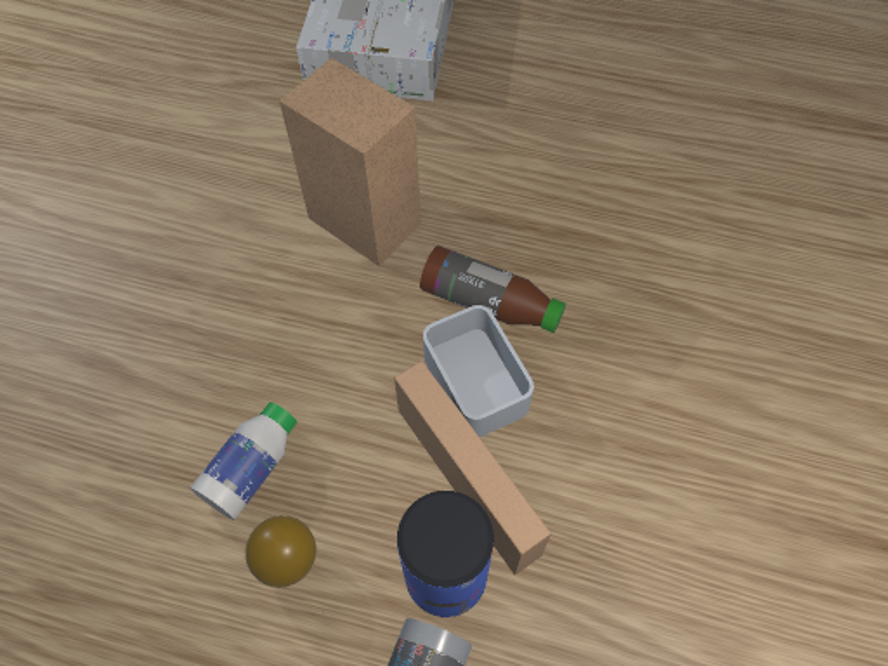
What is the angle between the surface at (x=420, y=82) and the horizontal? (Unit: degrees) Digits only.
90

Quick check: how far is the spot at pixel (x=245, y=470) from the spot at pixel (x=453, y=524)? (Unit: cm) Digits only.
20

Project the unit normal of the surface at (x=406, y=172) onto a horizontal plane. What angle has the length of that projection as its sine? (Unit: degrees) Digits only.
90

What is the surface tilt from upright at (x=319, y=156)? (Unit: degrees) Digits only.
0

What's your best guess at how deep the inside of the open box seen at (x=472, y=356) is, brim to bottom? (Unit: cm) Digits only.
4

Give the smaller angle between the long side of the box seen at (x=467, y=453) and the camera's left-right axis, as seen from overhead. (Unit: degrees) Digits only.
56

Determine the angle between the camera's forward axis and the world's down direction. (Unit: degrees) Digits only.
29

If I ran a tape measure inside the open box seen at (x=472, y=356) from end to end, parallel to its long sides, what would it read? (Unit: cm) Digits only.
9

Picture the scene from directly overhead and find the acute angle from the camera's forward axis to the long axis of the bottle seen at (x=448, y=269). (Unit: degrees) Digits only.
64

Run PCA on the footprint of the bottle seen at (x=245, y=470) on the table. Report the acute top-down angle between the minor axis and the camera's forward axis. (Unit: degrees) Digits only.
58

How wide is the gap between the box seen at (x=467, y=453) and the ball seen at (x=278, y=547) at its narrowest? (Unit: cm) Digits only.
12

